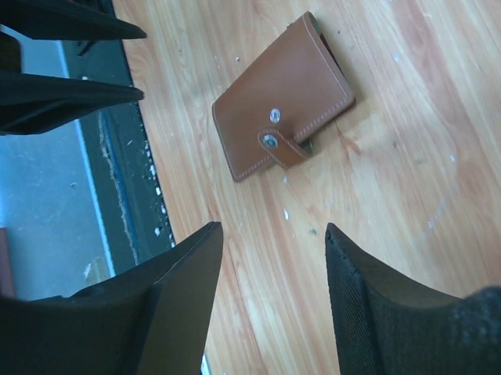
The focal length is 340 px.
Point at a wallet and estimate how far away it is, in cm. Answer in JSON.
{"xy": [288, 94], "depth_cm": 22.3}
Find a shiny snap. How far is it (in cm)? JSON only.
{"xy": [269, 140], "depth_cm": 21.4}
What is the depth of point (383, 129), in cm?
20.9
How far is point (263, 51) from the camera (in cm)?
26.0
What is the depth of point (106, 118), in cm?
39.4
